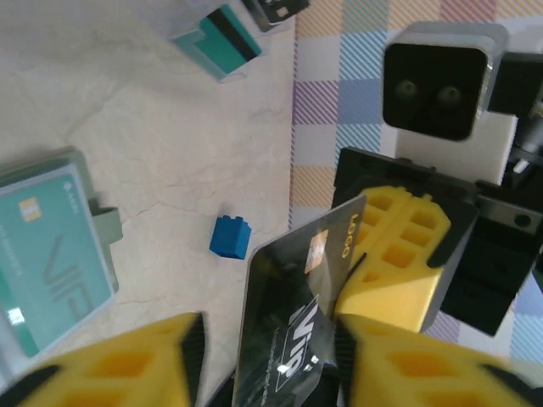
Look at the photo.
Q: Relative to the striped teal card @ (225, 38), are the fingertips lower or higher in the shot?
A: The fingertips are lower in the shot.
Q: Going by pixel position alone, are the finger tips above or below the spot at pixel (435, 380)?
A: The finger tips appear above the spot at pixel (435, 380) in the image.
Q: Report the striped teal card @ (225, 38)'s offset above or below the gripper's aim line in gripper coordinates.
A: For the arm to point straight at the striped teal card @ (225, 38), its up/down shift in gripper coordinates is 3.0 inches up.
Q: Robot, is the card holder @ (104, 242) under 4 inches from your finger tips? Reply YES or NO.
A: NO.
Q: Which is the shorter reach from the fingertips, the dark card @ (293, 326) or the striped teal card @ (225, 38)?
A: Of the dark card @ (293, 326) and the striped teal card @ (225, 38), the one closer to the gripper's fingertips is the dark card.
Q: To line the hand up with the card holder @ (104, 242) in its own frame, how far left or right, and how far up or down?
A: In the gripper frame, pointing the fingers straight at the card holder @ (104, 242) calls for a shift of 4.0 inches left and 1.6 inches down.
